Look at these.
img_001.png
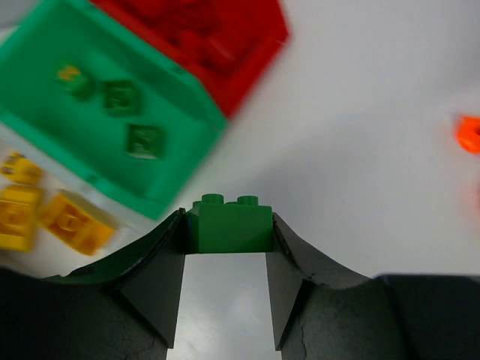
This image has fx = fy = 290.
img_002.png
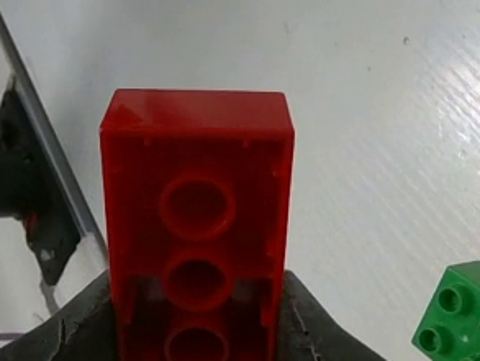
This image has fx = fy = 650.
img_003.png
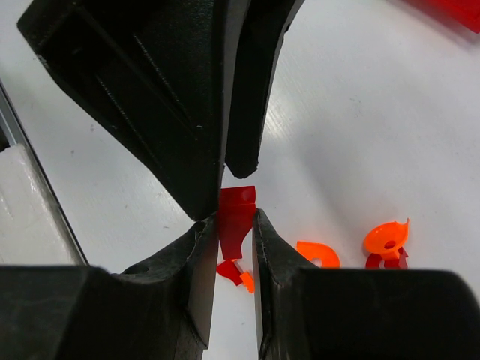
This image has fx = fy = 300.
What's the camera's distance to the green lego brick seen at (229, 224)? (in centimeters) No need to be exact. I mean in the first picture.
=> 12cm
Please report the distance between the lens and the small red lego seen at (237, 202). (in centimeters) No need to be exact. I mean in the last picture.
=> 13cm
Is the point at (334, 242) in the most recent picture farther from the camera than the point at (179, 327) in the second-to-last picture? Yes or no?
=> yes
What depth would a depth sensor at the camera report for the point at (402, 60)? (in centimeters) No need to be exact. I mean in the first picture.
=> 35cm
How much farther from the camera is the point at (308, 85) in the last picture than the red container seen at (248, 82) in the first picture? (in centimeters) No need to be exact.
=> 6cm
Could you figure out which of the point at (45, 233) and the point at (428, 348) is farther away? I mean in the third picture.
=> the point at (45, 233)
